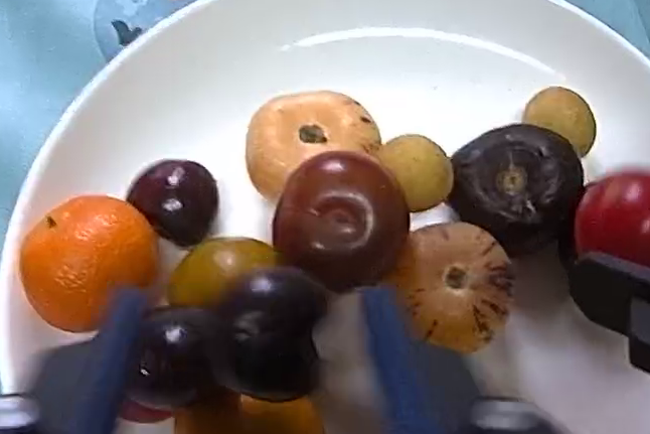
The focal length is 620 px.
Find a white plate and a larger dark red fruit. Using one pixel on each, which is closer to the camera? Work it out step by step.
White plate: at (444, 51), depth ≈ 23.6 cm
Larger dark red fruit: at (343, 210), depth ≈ 16.1 cm
Depths: 16.1 < 23.6
Closer: larger dark red fruit
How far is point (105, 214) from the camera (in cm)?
17.9
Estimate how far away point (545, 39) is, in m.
0.223
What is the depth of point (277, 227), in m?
0.167
